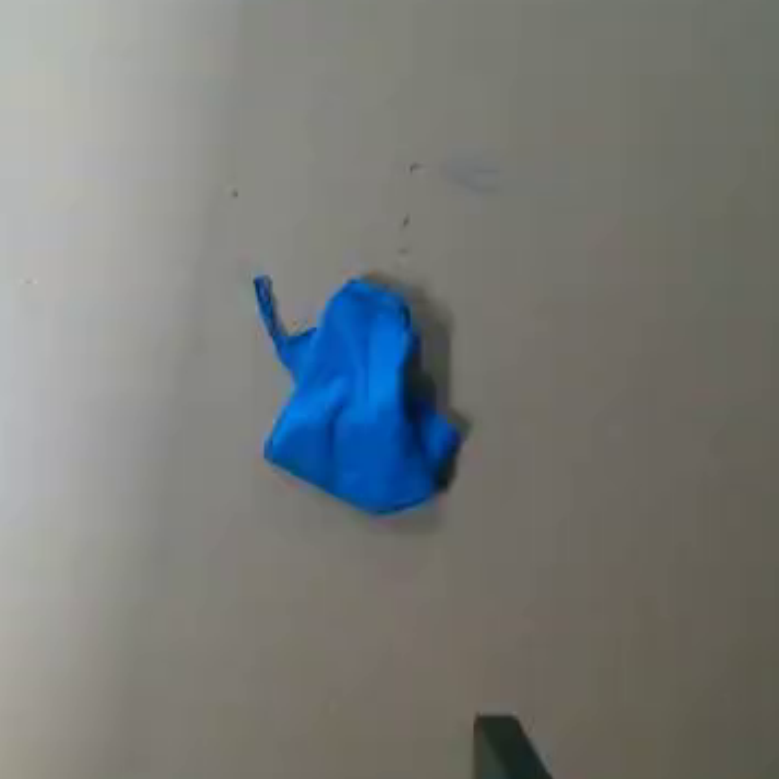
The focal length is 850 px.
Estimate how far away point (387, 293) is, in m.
0.558
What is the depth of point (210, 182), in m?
0.572
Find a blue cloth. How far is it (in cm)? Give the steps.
Pixel: (356, 433)
Endpoints: (353, 279), (365, 508)
Size in the image = sqrt((365 - 353)**2 + (508 - 279)**2) = 229 px
Real size ~ 15.4 cm
Depth = focal length * real size / size in the image = 850 * 15.4 / 229 = 57.2 cm
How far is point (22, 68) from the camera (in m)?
0.560
